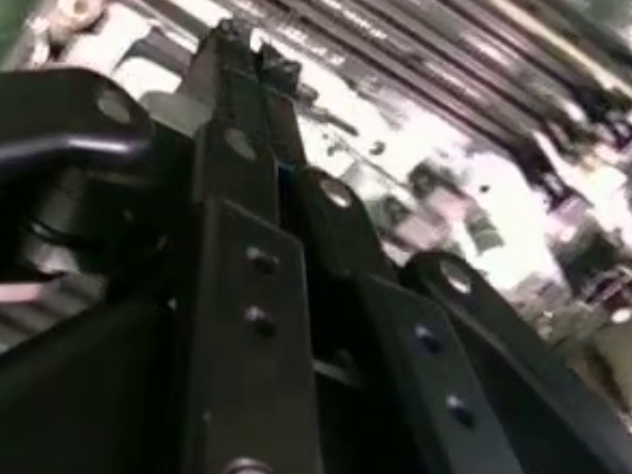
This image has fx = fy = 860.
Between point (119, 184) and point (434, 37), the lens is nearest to point (119, 184).
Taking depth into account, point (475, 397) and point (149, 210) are four centimetres apart.
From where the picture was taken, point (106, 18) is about eighteen centimetres away.
